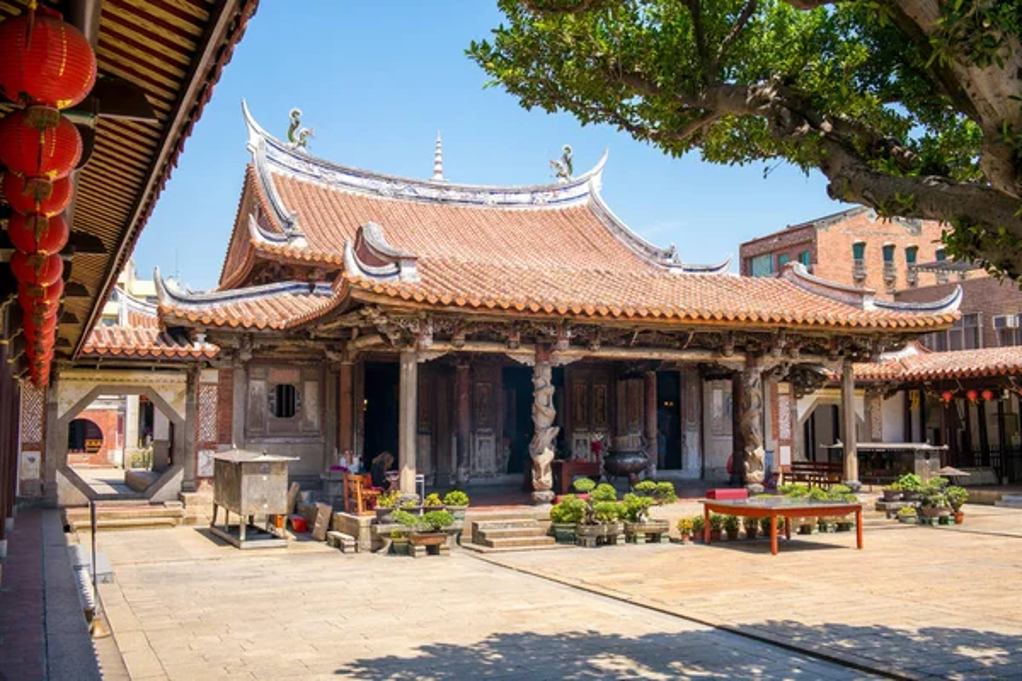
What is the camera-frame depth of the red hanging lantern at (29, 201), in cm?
372.3
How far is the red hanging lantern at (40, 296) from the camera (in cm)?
611.9
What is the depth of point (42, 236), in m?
4.38
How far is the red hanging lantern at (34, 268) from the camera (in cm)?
516.0
